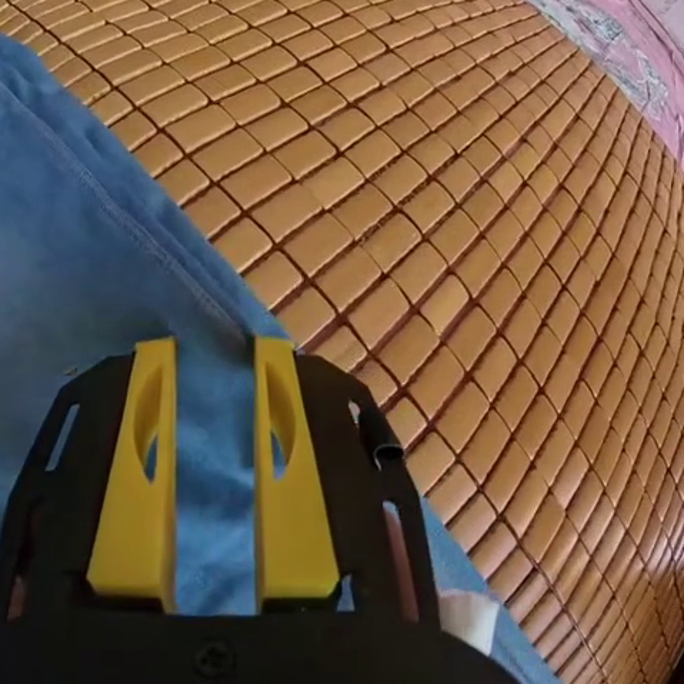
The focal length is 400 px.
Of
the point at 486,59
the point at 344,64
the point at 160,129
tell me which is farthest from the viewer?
the point at 486,59

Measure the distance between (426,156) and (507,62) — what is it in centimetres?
21.2

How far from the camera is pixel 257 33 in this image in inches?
9.75

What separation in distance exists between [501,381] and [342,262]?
124mm

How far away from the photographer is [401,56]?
0.292 m

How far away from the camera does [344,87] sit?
0.852ft

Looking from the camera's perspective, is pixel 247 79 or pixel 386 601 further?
pixel 247 79

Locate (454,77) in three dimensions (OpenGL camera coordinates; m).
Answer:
(0.113, 0.222, -0.309)

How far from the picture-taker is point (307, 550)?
2.56 inches

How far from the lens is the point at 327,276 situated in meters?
0.214

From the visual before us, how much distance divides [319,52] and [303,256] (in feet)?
0.596

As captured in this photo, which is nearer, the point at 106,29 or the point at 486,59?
the point at 106,29

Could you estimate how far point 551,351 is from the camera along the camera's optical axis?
10.75 inches

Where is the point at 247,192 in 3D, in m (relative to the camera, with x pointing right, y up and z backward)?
(-0.048, 0.083, -0.208)

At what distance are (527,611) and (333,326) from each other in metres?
0.224

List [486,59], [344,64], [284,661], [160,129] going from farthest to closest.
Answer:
[486,59] > [344,64] > [160,129] > [284,661]

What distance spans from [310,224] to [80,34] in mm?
229

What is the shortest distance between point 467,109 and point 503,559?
0.321 meters

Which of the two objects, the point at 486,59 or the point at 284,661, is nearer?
the point at 284,661

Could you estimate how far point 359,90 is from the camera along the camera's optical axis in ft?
0.864

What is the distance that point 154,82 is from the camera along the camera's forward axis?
205mm

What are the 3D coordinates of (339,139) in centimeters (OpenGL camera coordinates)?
(0.4, 12.9, -24.4)

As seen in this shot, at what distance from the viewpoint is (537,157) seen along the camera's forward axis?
31.7 centimetres
